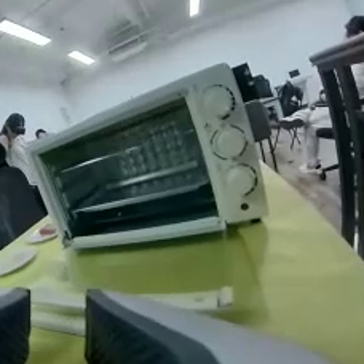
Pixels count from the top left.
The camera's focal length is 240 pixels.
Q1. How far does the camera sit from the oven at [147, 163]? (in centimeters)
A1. 48.8 cm

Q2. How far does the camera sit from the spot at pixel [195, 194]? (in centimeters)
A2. 49.5 cm

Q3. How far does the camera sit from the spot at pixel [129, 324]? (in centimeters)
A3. 7.8 cm

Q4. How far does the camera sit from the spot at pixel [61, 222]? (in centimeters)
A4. 48.6 cm

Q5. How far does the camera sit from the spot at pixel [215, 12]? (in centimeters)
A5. 528.6 cm

